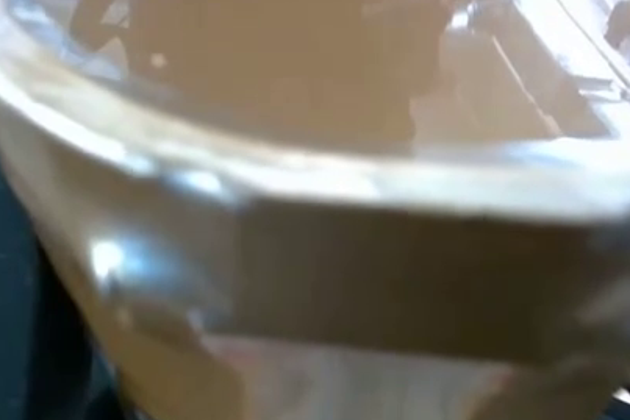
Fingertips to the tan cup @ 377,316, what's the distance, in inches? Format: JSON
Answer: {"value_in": 2.8}
